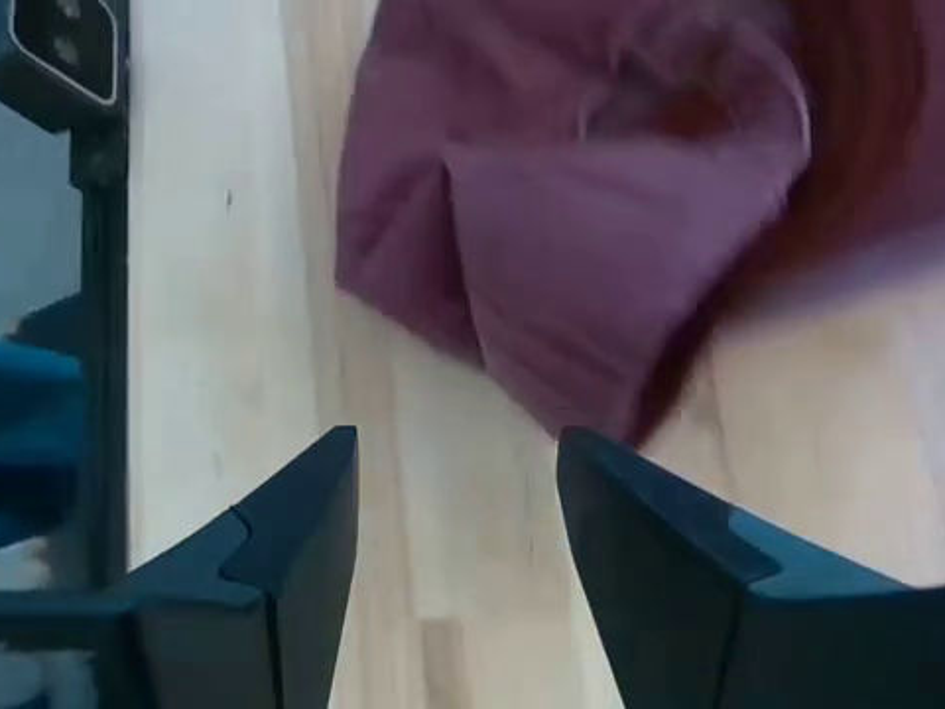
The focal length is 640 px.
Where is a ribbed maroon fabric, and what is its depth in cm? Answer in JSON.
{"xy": [591, 101], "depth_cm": 19.0}
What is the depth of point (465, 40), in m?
0.199
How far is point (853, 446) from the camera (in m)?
0.161
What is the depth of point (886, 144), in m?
0.160
